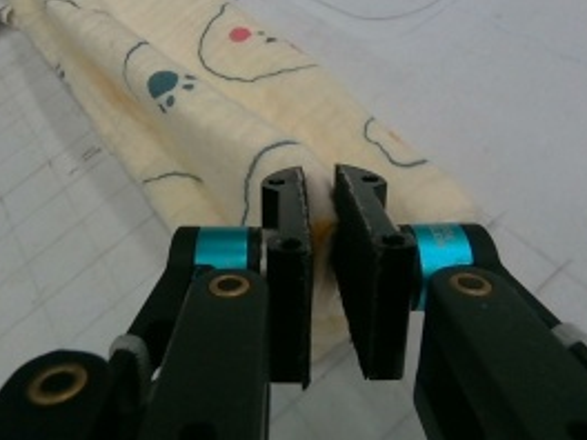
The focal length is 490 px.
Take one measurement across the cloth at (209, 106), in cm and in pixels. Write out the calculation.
True size ≈ 7.1 cm
Edges: (143, 182), (274, 34)
Apparent size = √((274 - 143)² + (182 - 34)²) = 198 px
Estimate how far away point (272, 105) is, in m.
0.153
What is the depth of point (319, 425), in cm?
11.5
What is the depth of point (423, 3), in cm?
18.3
